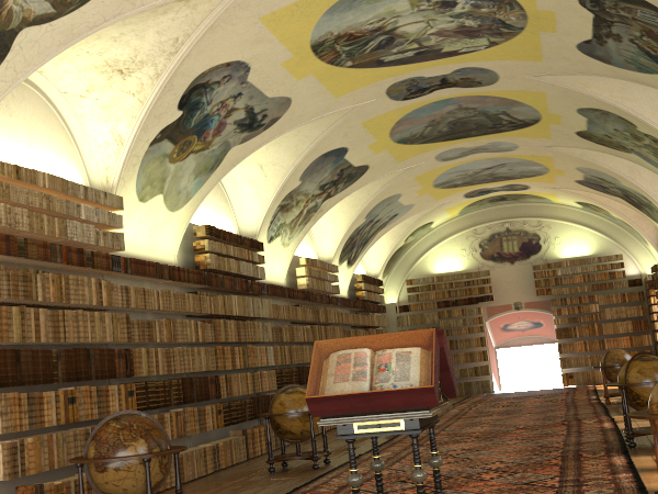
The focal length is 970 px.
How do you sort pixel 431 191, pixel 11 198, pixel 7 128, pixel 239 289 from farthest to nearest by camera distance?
pixel 431 191 > pixel 239 289 > pixel 7 128 > pixel 11 198

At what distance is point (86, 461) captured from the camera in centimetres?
1011

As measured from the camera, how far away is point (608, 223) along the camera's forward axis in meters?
39.2

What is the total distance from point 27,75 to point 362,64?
7908 millimetres

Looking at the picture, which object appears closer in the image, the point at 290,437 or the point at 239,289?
the point at 290,437

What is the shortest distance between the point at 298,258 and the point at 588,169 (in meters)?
9.29

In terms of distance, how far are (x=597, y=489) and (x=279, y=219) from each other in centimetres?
1451

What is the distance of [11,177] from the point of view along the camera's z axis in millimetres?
12801

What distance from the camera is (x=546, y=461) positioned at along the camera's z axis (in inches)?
570

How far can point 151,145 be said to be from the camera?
16705 millimetres

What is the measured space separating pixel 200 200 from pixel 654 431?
12243 mm

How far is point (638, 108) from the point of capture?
2119 centimetres

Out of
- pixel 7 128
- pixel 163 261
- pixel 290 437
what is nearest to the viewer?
pixel 7 128

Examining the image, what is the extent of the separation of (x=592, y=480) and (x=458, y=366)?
1103 inches

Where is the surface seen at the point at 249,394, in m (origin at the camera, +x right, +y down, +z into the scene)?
(-1.91, 3.52, 23.28)

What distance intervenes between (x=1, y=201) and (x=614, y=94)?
13.6 meters

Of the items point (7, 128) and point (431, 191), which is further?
point (431, 191)

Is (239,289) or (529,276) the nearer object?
(239,289)

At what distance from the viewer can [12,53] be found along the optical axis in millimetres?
12045

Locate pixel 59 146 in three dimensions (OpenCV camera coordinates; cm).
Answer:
(-439, -163, 1558)

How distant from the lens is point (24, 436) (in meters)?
13.6

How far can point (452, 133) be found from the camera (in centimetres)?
2618

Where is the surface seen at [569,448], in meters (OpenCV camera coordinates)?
(3.85, 3.22, 15.98)
